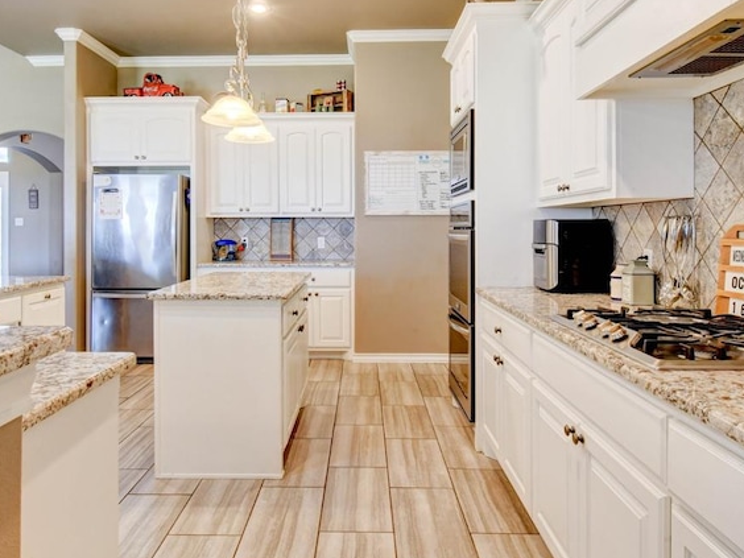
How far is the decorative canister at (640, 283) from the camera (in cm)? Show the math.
Edges: (638, 258), (638, 308)
Actual span ≈ 18.7 cm
Span in pixels = 308 - 258 = 50 px
Focal length ≈ 540 px
Distance = focal length * actual span / span in pixels = 540 * 18.7 / 50 = 202.0 cm
